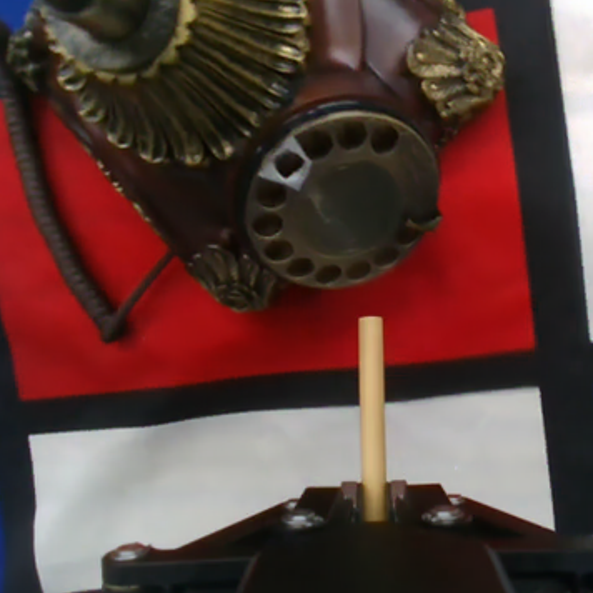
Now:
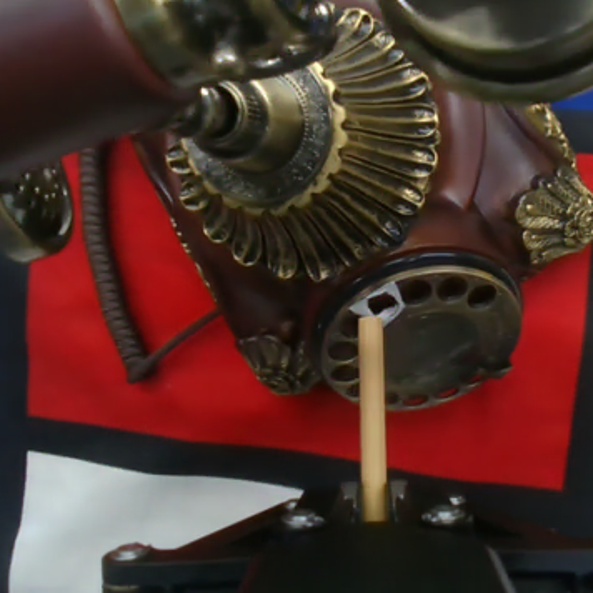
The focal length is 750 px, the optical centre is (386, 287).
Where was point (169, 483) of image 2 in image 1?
[164, 433]
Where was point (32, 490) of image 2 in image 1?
[40, 472]
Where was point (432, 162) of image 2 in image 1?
[301, 14]
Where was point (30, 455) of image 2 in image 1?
[32, 439]
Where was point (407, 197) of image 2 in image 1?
[285, 54]
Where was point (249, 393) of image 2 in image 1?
[219, 327]
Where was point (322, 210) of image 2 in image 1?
[199, 73]
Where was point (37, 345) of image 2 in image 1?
[14, 330]
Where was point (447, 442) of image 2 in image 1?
[415, 326]
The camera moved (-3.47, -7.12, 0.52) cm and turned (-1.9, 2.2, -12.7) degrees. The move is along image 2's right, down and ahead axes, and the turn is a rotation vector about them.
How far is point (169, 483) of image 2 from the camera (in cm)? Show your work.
Same point in image 1: (164, 433)
Lens distortion: small
Corrected for the turn = (164, 433) rotated by (1.9, -2.2, 12.7) degrees = (109, 353)
Shift in y = 353 - 483 = -130 px
Pixels from centre = 353 - 287 = 66 px
Depth = (focal length × move down - pixels from centre × move ahead) / shift = (750 × (-7.12) - 66 × 0.52) / (-130) = (-5340 - 34.32) / (-130) = -5374.32 / (-130) = 41.3 cm
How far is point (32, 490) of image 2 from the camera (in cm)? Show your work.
Same point in image 1: (40, 472)
Lens distortion: small
Corrected for the turn = (40, 472) rotated by (1.9, -2.2, 12.7) degrees = (-23, 365)
Shift in y = 365 - 490 = -125 px
Pixels from centre = 365 - 287 = 78 px
Depth = (focal length × move down - pixels from centre × move ahead) / shift = (750 × (-7.12) - 78 × 0.52) / (-125) = (-5340 - 40.56) / (-125) = -5380.56 / (-125) = 43.0 cm
